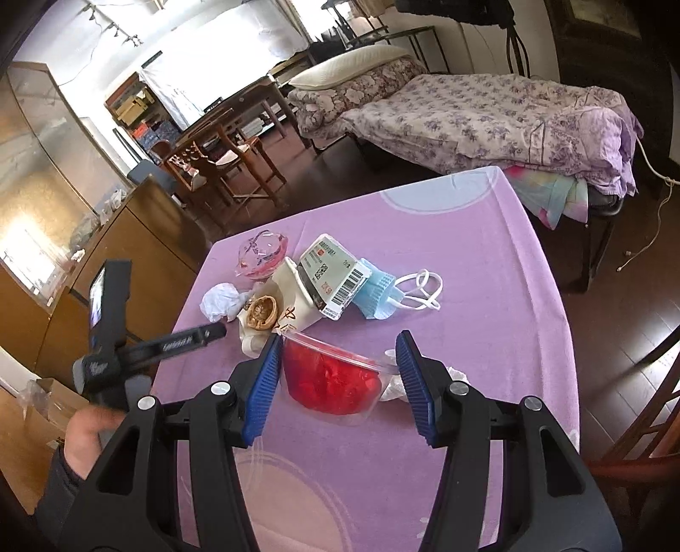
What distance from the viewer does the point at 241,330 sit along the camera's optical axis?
0.746ft

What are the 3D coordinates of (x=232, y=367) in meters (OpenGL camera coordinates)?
(-0.114, -0.100, -0.246)

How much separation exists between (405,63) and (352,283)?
1.601 meters

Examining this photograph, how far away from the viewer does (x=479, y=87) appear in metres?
0.820

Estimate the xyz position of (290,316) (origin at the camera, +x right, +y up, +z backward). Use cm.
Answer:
(-3.9, -3.5, -19.8)

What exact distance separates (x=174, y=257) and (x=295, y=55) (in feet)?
10.030

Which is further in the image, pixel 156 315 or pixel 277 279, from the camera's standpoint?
pixel 156 315

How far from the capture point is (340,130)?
117.0 centimetres

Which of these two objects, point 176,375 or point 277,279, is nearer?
point 277,279

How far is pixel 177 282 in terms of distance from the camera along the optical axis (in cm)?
94.2

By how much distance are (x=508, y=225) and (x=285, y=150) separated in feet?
7.781

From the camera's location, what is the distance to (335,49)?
7.268 feet

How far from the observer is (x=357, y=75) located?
1.122 meters

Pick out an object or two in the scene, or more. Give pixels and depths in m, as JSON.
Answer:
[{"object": "boxed carton", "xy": [336, 276], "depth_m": 0.188}, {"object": "purple table", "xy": [489, 272], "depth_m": 0.188}, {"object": "blue face mask", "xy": [378, 293], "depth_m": 0.179}]

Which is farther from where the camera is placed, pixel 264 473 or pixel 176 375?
pixel 176 375

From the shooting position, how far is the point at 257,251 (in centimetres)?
28.4

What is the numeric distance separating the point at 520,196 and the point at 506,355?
0.546 m

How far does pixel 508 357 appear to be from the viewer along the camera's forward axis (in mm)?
143
